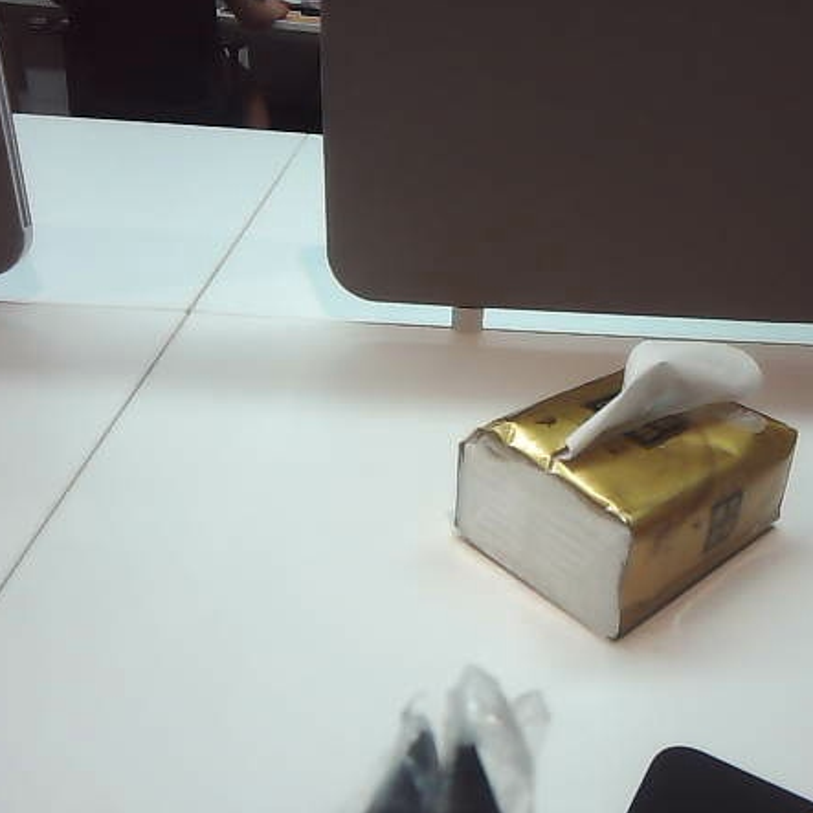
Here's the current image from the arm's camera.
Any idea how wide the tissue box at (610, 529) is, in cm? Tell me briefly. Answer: The estimated width of the tissue box at (610, 529) is 13.5 centimeters.
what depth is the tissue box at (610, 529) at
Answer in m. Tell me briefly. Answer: In this image, the depth of the tissue box at (610, 529) is roughly 0.323 meters.
